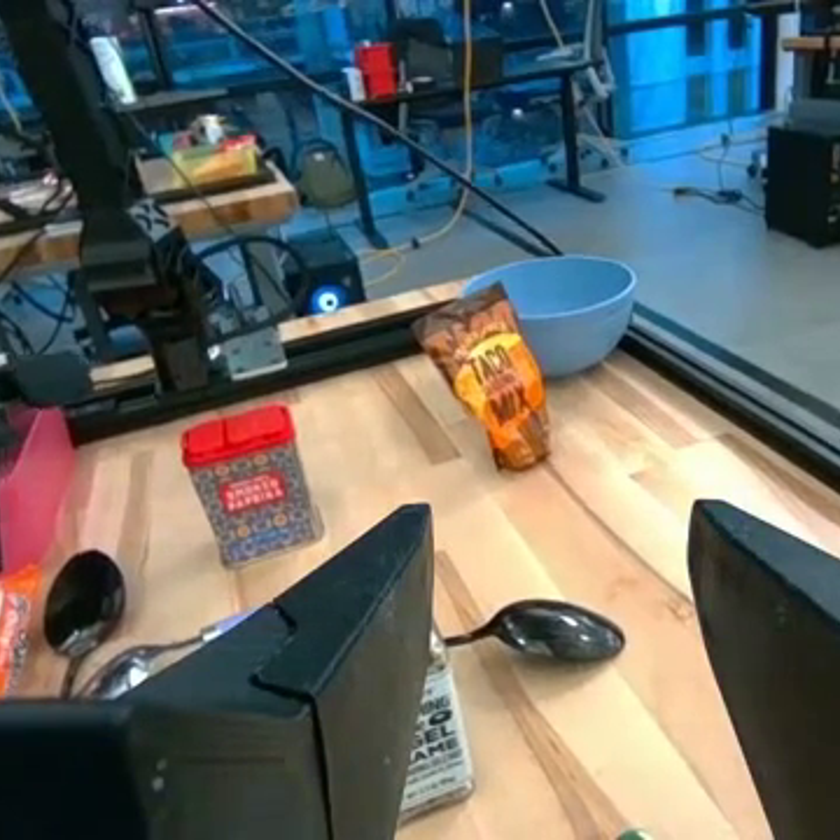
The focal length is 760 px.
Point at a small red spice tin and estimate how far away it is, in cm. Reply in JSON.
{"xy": [241, 456], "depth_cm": 44.4}
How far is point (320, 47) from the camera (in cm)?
424.0
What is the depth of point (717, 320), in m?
2.90
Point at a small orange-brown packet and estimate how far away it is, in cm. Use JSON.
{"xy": [470, 337], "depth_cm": 50.9}
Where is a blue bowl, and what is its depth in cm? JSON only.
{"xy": [558, 323], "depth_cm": 58.8}
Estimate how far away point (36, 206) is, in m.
1.58
